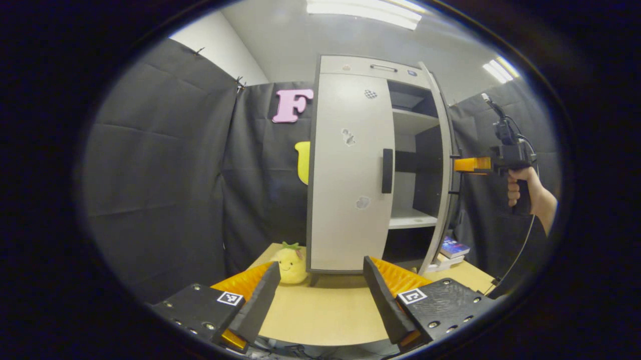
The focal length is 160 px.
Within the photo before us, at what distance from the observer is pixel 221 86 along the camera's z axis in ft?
2.72

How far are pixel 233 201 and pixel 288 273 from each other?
2.428ft

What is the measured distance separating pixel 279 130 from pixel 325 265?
0.97m

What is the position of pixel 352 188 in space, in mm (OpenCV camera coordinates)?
(112, 23, 515)

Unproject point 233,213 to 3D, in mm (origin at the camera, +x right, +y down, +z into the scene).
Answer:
(-637, 266, 1063)

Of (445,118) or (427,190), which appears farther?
(427,190)

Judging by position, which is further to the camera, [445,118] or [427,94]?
[427,94]

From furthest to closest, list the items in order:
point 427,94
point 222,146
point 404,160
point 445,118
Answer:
point 222,146
point 404,160
point 427,94
point 445,118

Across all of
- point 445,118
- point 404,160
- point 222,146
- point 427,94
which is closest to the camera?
point 445,118

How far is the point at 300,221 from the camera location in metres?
1.07

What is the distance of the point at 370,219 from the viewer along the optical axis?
517 mm

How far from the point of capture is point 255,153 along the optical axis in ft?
3.43

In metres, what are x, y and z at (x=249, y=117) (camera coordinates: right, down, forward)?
(-0.527, -0.562, 1.042)

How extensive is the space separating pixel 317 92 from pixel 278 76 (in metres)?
2.24

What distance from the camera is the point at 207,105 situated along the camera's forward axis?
0.76 metres

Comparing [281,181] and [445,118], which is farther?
[281,181]

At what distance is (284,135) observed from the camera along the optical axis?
1.04m

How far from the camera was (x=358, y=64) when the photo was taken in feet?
1.57

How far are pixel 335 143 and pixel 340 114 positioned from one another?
0.12 metres

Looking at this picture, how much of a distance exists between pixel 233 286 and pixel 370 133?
1.824ft

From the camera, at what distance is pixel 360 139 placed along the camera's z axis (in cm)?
50.3

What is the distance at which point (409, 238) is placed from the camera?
647 mm

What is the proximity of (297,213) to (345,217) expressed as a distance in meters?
0.60
